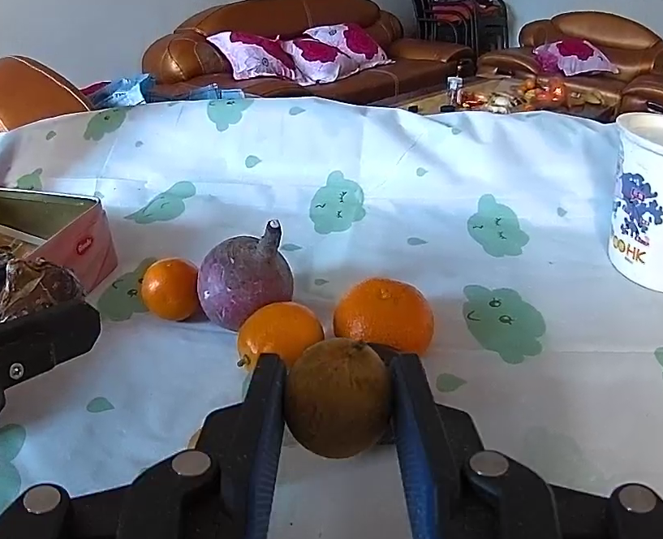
### Which one is farther, camera-wise: the spot at pixel x=303, y=292 or the spot at pixel x=224, y=261?
A: the spot at pixel x=224, y=261 B: the spot at pixel x=303, y=292
B

### Find the real distance, not the image one, between the spot at pixel x=510, y=108 and the spot at pixel x=224, y=261.
A: 1.818 m B: 6.742 m C: 3.501 m D: 12.981 m
A

### depth from camera for the spot at pixel x=534, y=219
A: 0.215 m B: 0.131 m C: 0.354 m D: 0.080 m
C

### Along the viewing direction, how far away is the spot at pixel x=596, y=230?
A: 0.213 m B: 0.341 m
B

### I need to know if the spot at pixel x=251, y=529 is closer than 0.029 m to the camera.
A: Yes B: No
B

### what is distance of the spot at pixel x=328, y=75 to the camera
A: 5.107 m B: 10.253 m C: 2.544 m
C

### Report the depth value at the spot at pixel x=510, y=108.
A: 2.874 m B: 4.643 m C: 7.501 m D: 1.779 m
D

